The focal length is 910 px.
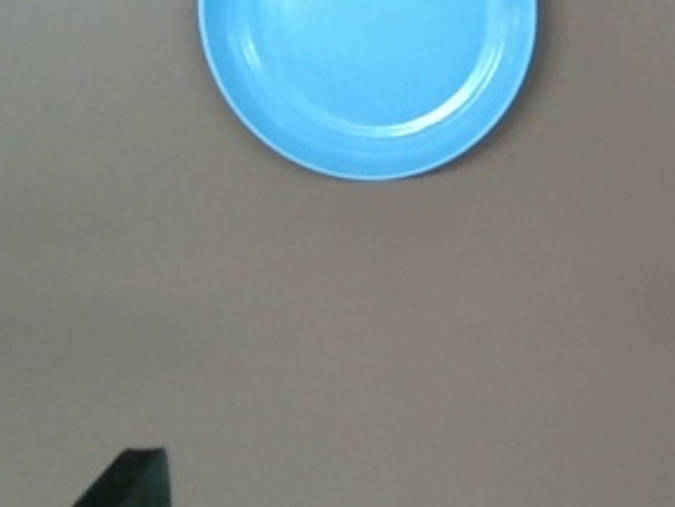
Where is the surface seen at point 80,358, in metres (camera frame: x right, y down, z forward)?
(-0.167, 0.067, 0.654)

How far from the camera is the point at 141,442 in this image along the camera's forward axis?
663mm

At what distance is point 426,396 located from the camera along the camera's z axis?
609 mm

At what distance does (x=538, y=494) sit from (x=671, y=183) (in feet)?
0.75

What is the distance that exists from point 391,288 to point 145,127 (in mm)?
186

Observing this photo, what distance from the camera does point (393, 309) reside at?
0.60m

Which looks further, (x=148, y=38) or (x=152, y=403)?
(x=152, y=403)

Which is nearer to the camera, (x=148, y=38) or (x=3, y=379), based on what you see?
(x=148, y=38)

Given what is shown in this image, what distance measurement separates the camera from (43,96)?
0.61 metres

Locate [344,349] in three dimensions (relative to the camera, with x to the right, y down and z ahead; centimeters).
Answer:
(0.7, 6.1, 61.1)

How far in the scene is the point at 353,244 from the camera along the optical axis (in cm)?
59.0

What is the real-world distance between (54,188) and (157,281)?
0.291 feet

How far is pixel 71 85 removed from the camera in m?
0.60

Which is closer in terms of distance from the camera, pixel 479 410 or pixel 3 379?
pixel 479 410

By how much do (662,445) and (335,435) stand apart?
21.7cm

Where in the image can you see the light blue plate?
(367, 10)

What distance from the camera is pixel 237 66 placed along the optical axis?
55.9 centimetres

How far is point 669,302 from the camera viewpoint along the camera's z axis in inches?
21.85
